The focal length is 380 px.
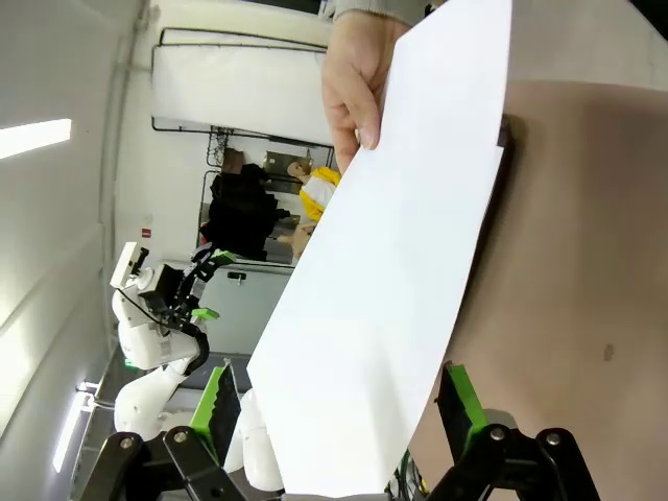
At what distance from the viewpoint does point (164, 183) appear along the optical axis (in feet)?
12.91

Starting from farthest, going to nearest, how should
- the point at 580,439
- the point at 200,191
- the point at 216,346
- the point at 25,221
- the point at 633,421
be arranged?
the point at 216,346
the point at 200,191
the point at 25,221
the point at 580,439
the point at 633,421

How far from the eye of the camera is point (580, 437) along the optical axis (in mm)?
281

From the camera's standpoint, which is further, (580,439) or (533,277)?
(533,277)

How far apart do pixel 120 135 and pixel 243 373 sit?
3407 mm

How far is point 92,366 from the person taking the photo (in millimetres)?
3545

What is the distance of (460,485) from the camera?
2.93 inches

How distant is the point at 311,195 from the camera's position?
3.98 metres

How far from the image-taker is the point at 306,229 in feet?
13.89

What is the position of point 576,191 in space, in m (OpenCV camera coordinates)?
(0.244, -0.072, 0.327)

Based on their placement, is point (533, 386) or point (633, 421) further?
point (533, 386)

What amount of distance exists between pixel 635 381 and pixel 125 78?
4536mm

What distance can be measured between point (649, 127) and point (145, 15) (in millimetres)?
4537

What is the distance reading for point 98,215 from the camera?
3505 millimetres

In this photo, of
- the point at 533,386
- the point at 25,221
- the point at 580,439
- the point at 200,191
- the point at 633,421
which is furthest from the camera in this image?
the point at 200,191

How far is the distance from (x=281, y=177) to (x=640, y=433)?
4119 millimetres

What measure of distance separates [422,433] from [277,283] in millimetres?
4186

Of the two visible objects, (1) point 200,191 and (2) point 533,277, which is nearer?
(2) point 533,277

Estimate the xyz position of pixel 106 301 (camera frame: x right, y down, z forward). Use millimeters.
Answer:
(-2827, 479, 4018)

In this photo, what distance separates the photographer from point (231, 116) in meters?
3.55

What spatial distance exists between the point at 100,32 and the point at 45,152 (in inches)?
51.72

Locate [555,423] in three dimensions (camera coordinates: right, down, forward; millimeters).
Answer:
(223, 165, 316)

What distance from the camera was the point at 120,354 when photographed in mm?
4205
